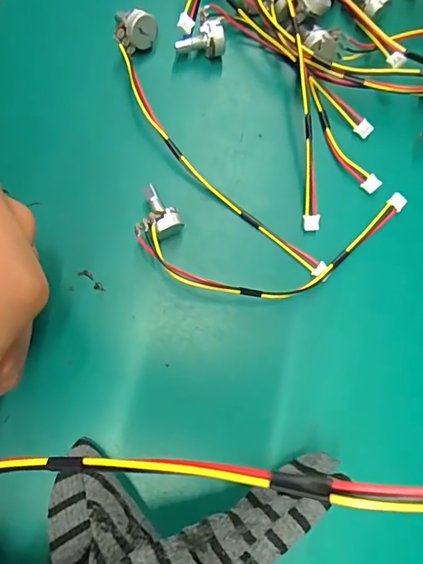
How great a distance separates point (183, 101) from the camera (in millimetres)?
232

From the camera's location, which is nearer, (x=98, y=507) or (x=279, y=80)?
(x=98, y=507)

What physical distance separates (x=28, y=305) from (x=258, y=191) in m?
0.132

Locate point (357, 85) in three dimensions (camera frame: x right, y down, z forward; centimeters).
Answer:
(7.2, -9.7, 22.6)

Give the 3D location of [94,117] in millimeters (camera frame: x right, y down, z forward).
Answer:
(-61, -85, 236)

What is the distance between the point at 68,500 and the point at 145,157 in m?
0.162

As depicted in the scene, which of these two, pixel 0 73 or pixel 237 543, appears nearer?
pixel 237 543

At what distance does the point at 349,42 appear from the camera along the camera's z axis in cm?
22.9

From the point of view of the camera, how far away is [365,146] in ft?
0.759

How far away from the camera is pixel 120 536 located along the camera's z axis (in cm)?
16.7

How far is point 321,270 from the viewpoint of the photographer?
21.2 centimetres

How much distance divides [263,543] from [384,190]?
6.47 inches

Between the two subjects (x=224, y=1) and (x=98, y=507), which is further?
(x=224, y=1)

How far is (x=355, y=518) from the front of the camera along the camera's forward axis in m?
0.196

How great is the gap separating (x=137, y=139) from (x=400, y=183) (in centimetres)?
13.4

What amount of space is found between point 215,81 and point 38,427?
191mm

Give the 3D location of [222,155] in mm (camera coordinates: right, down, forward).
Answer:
(5, -63, 226)

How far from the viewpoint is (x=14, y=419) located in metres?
0.198

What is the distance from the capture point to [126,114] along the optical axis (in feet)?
0.762

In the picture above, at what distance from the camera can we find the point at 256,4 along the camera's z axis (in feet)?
0.740

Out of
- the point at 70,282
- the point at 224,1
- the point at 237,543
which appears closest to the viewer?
the point at 237,543

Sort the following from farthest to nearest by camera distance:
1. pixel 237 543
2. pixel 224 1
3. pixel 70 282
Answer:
pixel 224 1 → pixel 70 282 → pixel 237 543

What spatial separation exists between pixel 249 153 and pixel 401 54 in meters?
0.085
